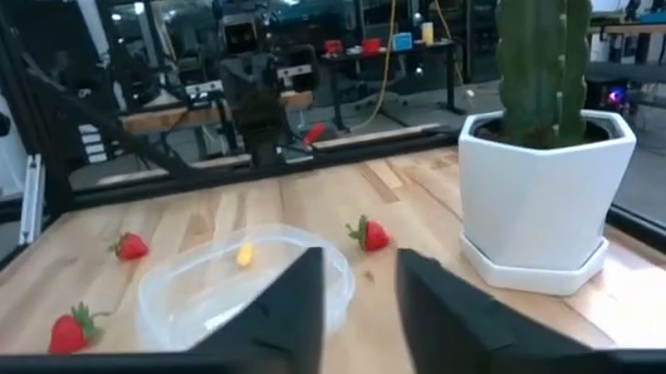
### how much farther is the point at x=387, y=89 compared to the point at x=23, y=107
approximately 392.7 cm

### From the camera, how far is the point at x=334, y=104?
approximately 417.8 cm

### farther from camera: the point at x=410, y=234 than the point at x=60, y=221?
no

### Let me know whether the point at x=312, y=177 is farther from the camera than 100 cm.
no

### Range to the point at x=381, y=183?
approximately 64.2 cm

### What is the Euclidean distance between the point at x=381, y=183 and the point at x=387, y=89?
approximately 408.9 cm

